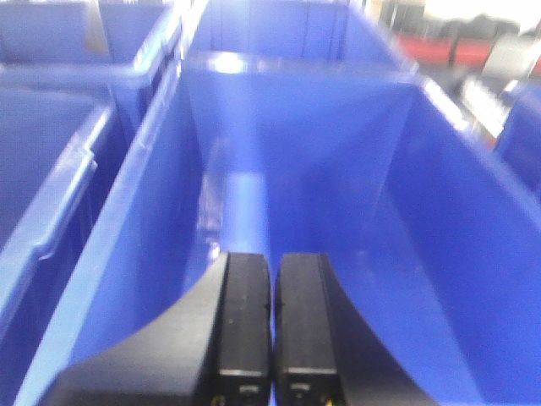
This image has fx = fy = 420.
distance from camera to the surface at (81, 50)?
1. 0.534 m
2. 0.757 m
2
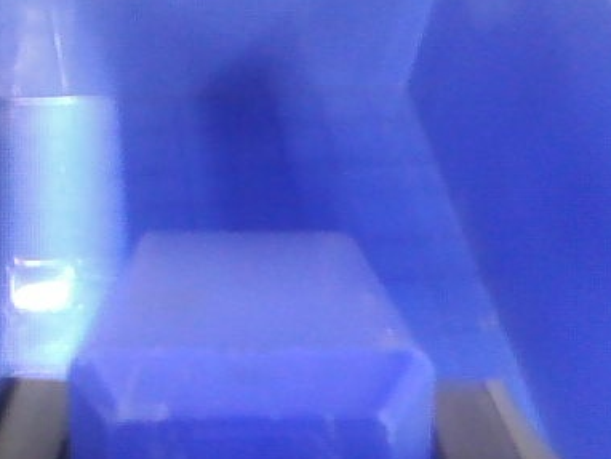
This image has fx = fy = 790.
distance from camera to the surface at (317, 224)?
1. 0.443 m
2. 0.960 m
1
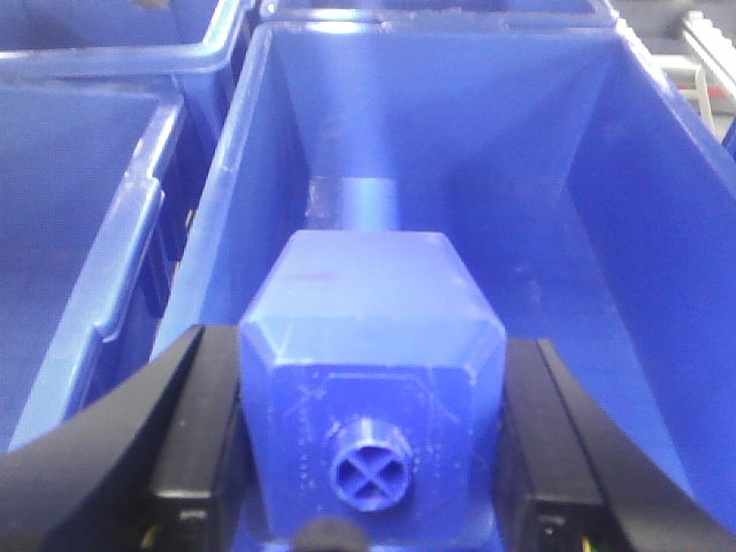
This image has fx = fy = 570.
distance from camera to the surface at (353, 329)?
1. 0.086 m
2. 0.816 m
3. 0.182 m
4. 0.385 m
1
